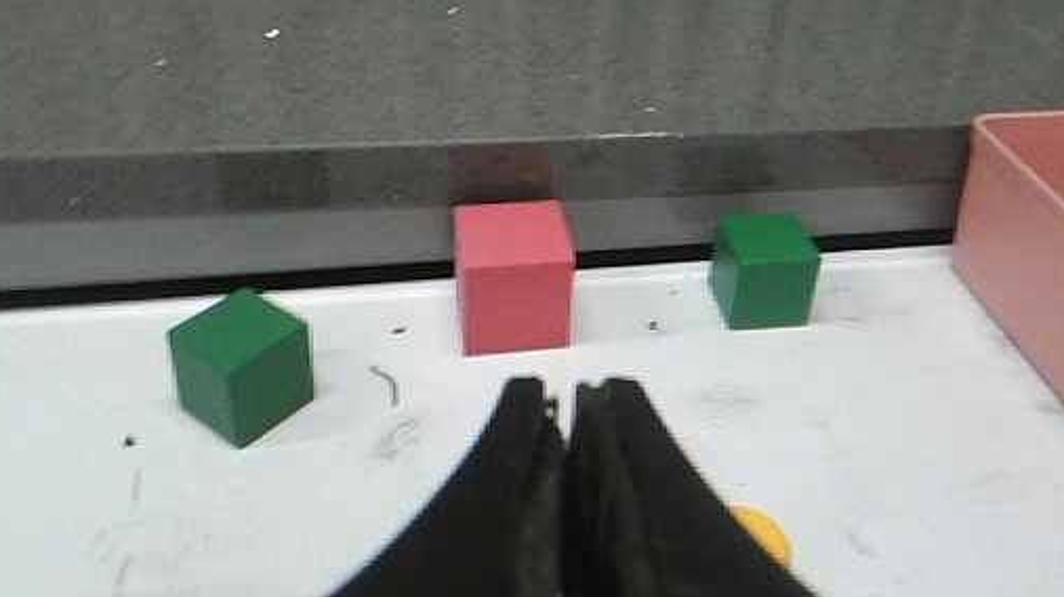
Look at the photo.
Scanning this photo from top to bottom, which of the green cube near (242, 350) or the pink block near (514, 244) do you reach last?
the green cube
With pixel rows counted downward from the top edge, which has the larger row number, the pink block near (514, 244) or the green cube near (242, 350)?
the green cube
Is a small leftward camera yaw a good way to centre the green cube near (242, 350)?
yes
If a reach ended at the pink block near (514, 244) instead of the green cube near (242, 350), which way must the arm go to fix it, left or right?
left
